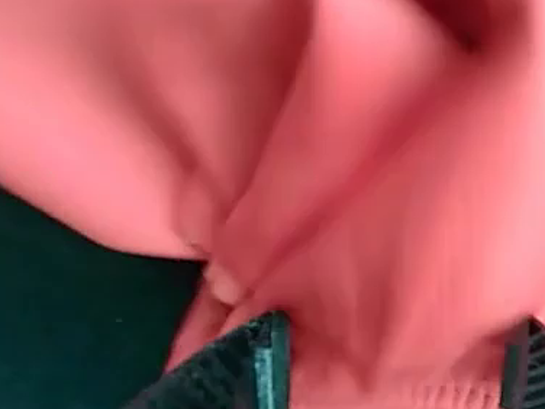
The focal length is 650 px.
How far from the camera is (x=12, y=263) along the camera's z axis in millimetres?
159

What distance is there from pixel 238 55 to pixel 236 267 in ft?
0.143

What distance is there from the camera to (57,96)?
14.0cm

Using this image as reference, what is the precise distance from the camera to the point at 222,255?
0.141 metres

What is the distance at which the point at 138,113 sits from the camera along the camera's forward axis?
0.141 m

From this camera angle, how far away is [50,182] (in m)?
0.142

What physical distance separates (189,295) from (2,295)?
0.044 meters

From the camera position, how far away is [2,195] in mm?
157

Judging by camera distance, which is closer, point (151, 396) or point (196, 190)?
point (151, 396)

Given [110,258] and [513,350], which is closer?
[513,350]

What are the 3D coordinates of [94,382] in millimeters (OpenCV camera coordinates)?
(-43, 43, 163)

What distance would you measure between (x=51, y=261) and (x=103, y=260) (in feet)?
0.039

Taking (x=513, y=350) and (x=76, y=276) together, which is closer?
(x=513, y=350)

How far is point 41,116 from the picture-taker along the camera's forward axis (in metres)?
0.140

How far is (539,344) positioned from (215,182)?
0.238 feet

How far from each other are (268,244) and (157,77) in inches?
1.61

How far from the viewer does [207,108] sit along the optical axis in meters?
0.137

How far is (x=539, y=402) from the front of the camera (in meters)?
0.097

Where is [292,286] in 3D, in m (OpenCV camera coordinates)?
(0.004, 0.017, 0.134)

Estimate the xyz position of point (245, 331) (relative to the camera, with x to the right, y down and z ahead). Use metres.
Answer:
(-0.005, 0.024, 0.123)
